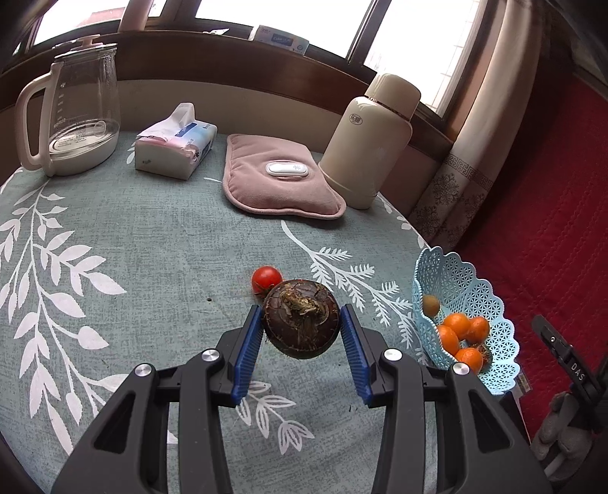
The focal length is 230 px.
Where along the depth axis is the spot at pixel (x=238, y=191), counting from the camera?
0.276 m.
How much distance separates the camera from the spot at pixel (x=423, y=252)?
0.262 m.
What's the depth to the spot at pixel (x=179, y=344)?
0.144 m.
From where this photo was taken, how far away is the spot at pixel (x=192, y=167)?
0.277 m.
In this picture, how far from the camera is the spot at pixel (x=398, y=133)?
0.321 m.
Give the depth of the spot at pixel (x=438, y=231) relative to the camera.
0.892 m.
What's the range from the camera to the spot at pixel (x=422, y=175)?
0.847 m.
